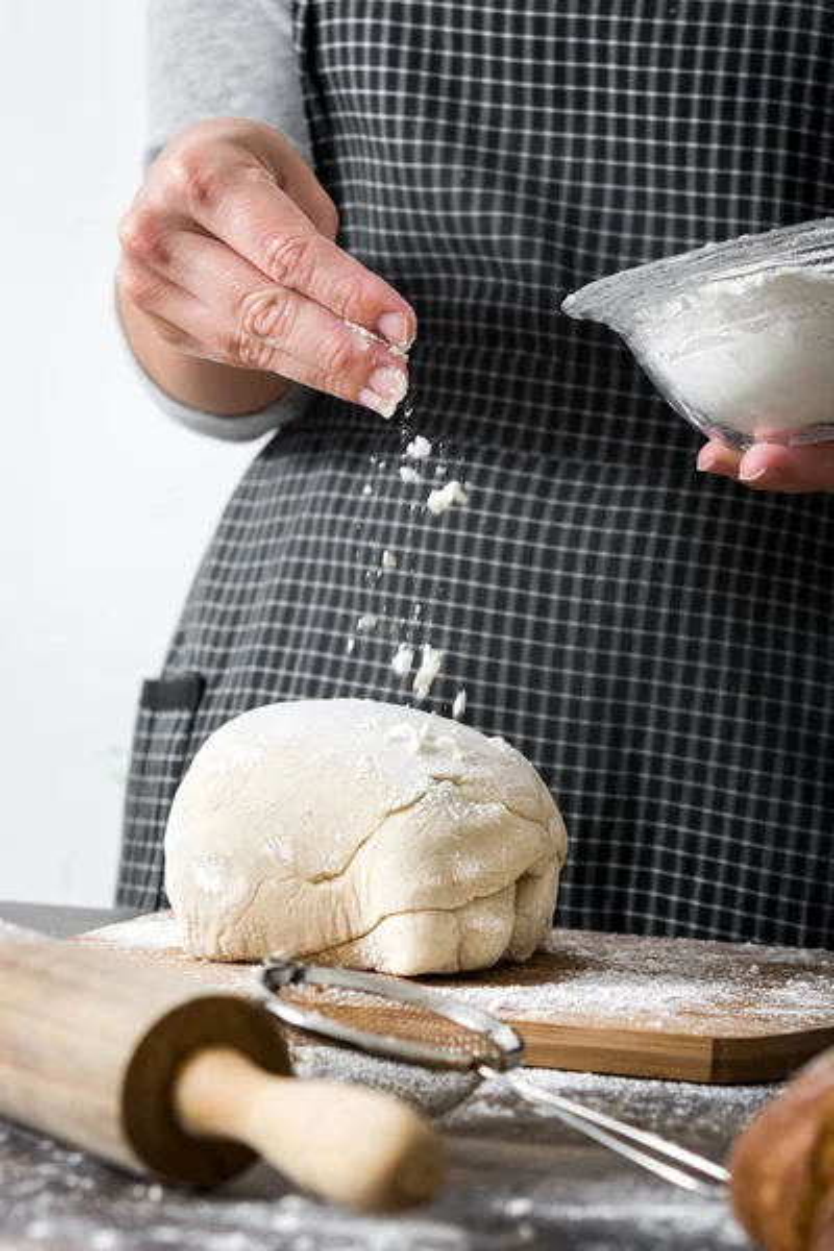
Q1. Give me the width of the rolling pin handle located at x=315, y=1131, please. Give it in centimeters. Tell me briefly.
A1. Around 3.1 centimeters across.

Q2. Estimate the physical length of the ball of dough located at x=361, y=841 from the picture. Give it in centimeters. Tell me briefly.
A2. Around 16.4 centimeters long.

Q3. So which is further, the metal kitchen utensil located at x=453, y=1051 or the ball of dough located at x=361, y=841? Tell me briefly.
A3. Probably the ball of dough.

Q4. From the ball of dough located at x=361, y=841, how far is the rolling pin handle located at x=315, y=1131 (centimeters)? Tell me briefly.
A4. Just about 32.5 centimeters.

